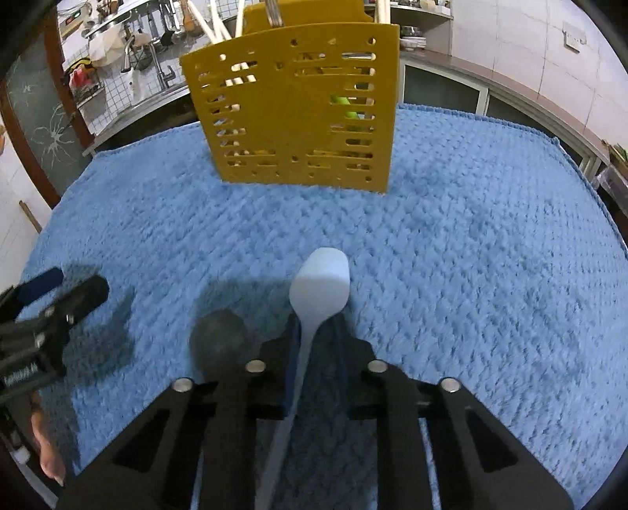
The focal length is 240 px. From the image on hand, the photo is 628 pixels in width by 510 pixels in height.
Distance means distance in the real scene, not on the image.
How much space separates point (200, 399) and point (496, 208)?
0.238m

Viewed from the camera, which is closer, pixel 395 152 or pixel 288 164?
pixel 288 164

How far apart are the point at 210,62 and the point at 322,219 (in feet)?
0.469

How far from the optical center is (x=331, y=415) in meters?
0.099

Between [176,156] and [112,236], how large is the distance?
0.458 feet

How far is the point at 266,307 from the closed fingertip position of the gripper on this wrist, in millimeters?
31

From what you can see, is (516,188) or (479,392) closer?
(479,392)

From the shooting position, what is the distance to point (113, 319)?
0.444ft

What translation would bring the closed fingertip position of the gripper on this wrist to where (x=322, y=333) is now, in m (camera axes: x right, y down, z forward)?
(0.003, 0.003, -0.006)

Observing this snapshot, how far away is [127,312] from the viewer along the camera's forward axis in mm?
138

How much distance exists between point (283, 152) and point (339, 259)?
95mm

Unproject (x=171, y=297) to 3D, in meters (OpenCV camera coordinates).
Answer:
(-0.098, 0.027, 0.143)

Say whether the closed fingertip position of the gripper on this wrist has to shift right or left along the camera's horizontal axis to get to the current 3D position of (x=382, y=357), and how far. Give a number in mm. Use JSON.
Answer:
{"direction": "right", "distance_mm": 33}

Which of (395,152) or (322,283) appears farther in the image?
(395,152)

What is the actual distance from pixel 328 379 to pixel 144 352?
11.9 centimetres

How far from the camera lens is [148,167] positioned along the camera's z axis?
264mm

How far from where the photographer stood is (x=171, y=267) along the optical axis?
15.8 cm

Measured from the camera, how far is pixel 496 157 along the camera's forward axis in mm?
212

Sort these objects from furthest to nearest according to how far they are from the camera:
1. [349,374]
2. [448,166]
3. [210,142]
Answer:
[448,166], [210,142], [349,374]

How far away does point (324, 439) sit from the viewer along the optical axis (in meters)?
0.091

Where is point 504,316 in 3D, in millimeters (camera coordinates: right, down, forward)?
(118, 37, 114)

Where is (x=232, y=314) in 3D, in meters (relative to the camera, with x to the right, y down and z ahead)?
(-0.048, 0.033, 0.134)

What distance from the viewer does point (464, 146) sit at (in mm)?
225

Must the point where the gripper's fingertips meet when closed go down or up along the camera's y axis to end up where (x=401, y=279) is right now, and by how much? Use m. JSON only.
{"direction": "up", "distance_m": 0.023}

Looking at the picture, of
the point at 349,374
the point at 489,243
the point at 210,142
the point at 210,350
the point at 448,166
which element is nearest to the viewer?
the point at 349,374

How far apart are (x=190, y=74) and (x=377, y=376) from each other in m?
0.213

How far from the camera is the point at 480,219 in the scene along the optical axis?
15.9 centimetres
